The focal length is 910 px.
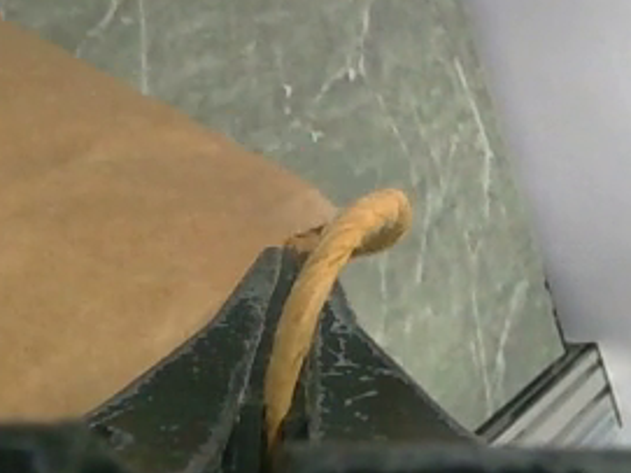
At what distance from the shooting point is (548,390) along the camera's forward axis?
87.4 cm

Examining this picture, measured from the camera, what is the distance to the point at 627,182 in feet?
2.86

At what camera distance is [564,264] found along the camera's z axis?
94.5 cm

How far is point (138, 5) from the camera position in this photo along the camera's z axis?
0.59 m

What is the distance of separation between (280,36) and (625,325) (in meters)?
0.48

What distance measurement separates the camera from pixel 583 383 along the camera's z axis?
92.1 cm

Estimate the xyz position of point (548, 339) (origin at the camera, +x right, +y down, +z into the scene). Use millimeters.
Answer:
(227, 98, 894)

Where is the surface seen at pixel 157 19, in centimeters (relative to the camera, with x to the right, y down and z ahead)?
(-10.5, -14.4, 59.8)

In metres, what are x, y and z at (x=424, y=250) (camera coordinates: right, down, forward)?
(0.093, 0.011, 0.773)

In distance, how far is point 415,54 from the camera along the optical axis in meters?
0.80

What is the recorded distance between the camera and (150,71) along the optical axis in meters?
0.59

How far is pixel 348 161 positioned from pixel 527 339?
279 millimetres

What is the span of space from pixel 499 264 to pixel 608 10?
258mm

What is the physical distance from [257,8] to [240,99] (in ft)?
0.25

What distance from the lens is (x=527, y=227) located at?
89.5 centimetres

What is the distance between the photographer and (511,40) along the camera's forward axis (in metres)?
0.90
